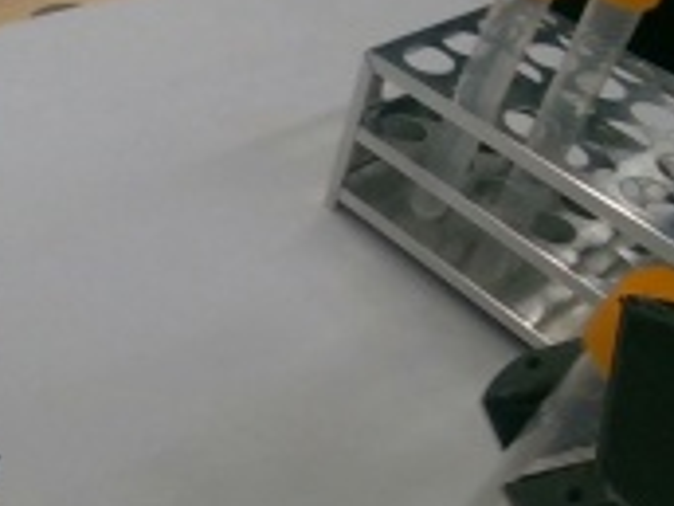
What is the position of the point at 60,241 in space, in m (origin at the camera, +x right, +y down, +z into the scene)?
(-0.105, -0.005, 0.315)

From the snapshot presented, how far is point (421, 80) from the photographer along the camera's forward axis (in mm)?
315

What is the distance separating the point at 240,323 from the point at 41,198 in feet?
0.33

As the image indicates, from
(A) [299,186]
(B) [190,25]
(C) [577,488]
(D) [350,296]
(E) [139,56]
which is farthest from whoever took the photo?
(B) [190,25]

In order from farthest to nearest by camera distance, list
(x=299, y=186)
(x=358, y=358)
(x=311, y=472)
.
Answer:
(x=299, y=186) > (x=358, y=358) > (x=311, y=472)

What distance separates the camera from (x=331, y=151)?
401mm

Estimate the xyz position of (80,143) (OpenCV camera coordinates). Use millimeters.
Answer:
(-111, -48, 362)

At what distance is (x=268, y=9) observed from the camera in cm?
49.1

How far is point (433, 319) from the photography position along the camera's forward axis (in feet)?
1.08

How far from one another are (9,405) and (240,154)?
6.62 inches

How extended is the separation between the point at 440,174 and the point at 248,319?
0.09m

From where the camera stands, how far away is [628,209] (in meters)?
0.28

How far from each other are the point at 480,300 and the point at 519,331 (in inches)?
0.72

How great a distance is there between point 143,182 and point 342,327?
0.11m

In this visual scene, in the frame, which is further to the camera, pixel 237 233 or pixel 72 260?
pixel 237 233

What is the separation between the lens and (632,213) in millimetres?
279

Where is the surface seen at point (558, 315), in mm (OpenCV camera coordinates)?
(78, 23, 318)

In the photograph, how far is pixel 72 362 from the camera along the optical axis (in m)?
0.27

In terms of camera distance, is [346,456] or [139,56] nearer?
[346,456]

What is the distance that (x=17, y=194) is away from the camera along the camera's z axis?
1.077 feet

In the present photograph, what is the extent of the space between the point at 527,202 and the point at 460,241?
3.2cm

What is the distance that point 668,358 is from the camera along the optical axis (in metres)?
0.10

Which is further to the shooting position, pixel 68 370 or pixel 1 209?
pixel 1 209
